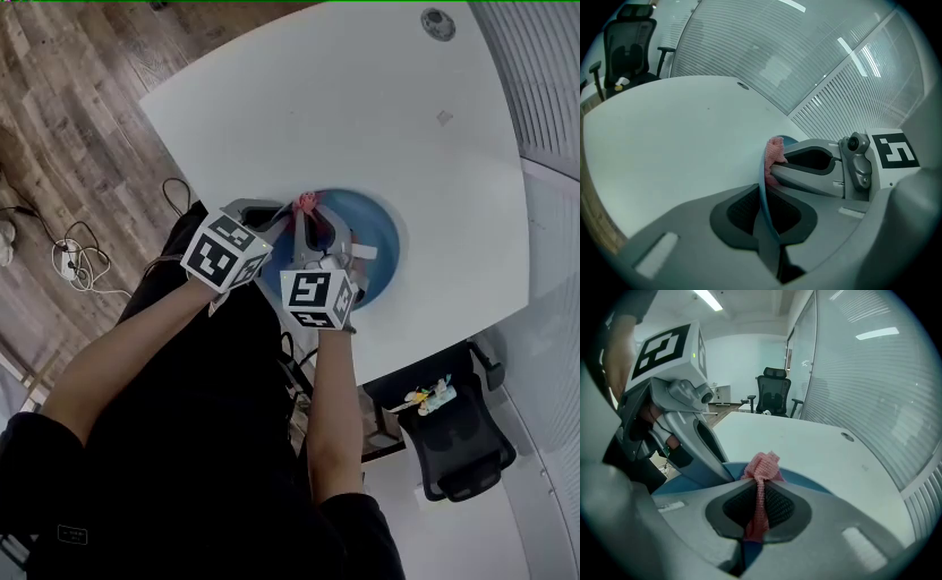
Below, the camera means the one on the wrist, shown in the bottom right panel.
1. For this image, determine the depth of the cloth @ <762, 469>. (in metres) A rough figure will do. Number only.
0.10
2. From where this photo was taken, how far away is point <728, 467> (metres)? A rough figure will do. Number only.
0.10
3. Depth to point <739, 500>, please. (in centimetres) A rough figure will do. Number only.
6
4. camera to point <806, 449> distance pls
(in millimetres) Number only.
195
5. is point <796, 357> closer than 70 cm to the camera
nope
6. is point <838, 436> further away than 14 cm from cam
yep
